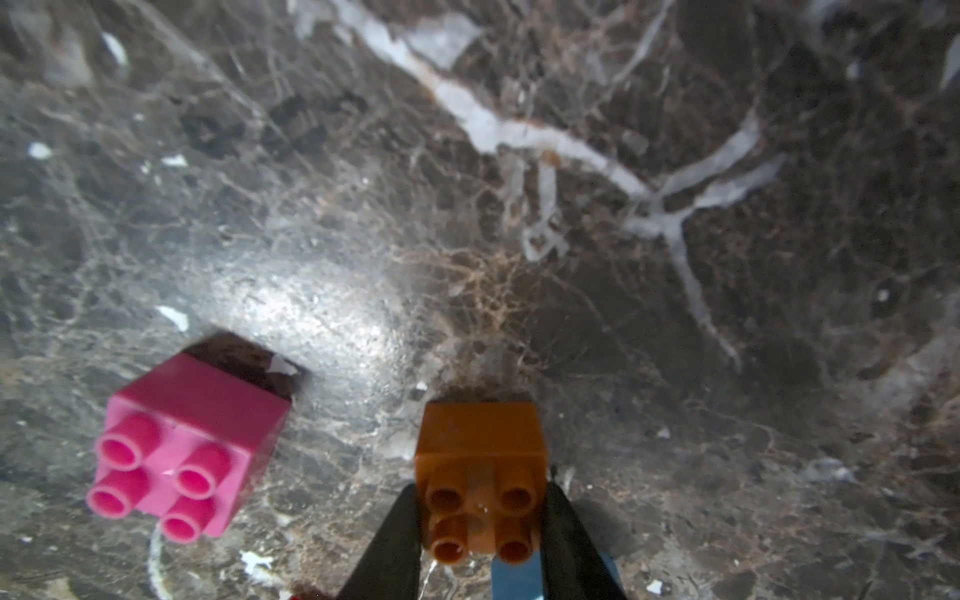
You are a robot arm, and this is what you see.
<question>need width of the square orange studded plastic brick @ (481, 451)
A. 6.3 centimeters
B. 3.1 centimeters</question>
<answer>B. 3.1 centimeters</answer>
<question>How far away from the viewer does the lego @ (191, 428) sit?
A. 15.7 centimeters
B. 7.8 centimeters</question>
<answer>B. 7.8 centimeters</answer>
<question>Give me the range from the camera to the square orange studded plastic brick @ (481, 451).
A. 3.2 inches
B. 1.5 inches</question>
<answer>A. 3.2 inches</answer>
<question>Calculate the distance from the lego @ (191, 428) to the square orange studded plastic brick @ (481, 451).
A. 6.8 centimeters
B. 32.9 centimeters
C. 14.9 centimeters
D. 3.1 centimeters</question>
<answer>A. 6.8 centimeters</answer>
